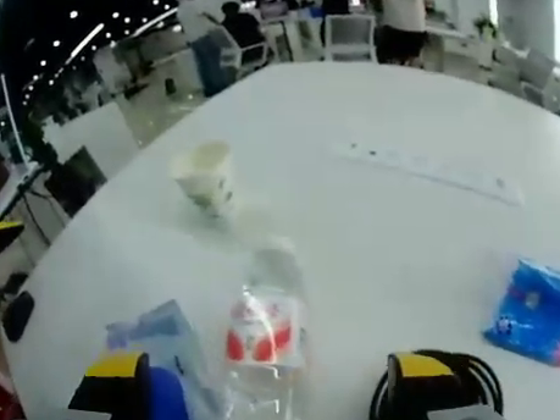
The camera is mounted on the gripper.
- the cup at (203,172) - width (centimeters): 6
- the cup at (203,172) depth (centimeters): 24
